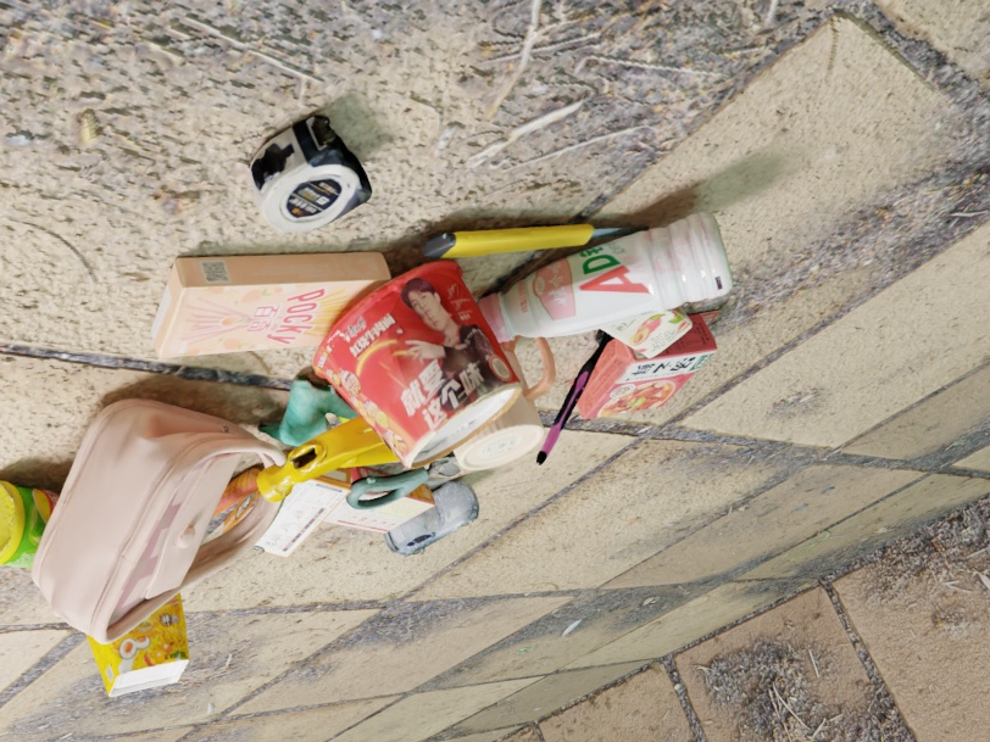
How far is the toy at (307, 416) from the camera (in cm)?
96.0
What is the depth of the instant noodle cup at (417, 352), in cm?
84.5
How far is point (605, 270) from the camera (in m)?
0.861
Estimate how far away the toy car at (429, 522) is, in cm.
128.6
